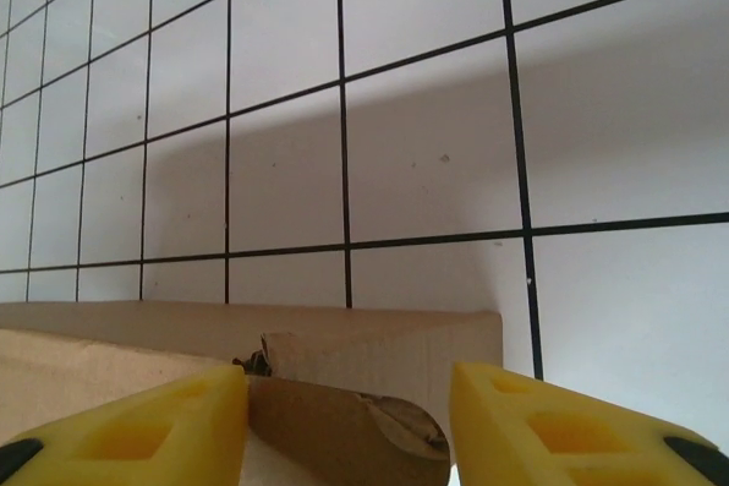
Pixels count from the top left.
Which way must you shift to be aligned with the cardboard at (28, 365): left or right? Left
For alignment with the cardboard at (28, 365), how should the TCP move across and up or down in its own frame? Left by 10.0 centimetres, down by 3.9 centimetres
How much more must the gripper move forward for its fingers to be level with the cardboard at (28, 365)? 4.5 centimetres
